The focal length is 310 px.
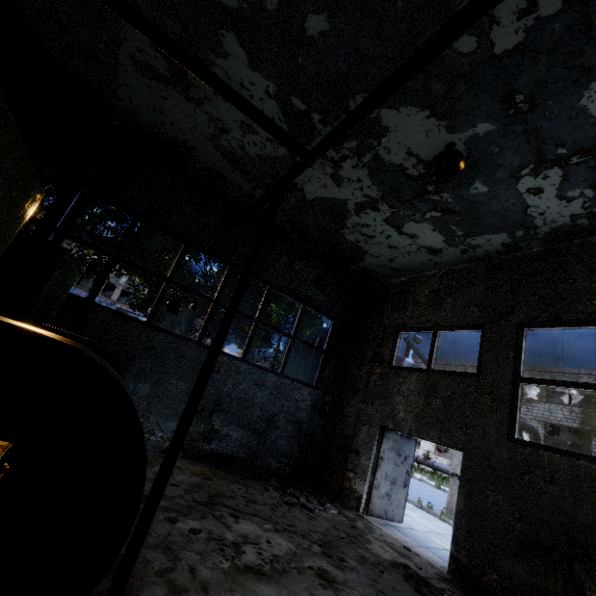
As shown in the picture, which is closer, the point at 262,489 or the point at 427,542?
the point at 262,489

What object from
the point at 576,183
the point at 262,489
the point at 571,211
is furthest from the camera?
the point at 262,489

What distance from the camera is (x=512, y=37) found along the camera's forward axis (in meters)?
3.79

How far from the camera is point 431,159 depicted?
226 inches

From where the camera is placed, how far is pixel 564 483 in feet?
16.5

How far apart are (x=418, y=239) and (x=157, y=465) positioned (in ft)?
26.5

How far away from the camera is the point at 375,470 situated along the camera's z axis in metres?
8.21

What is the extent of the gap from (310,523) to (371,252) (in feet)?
23.1

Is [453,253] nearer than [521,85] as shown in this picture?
No

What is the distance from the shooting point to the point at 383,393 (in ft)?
29.0

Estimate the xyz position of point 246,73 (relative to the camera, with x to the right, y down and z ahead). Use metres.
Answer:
(-0.90, -3.89, 5.36)

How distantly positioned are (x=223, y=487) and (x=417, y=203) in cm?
741

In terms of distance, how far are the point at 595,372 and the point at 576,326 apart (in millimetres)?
24920

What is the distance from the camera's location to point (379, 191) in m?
6.93

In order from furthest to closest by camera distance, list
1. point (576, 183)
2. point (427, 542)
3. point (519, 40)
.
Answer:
1. point (427, 542)
2. point (576, 183)
3. point (519, 40)

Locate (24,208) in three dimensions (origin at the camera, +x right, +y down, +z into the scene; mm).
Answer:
(-2181, -716, 2478)

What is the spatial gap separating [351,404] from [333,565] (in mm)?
5198

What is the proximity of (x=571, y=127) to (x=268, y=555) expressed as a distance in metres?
7.54

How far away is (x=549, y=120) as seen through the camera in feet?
14.8

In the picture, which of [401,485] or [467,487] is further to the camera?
[401,485]

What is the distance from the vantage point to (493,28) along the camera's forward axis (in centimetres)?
377

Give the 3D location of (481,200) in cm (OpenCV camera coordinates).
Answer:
(376, -199, 627)

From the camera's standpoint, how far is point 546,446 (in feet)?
17.8
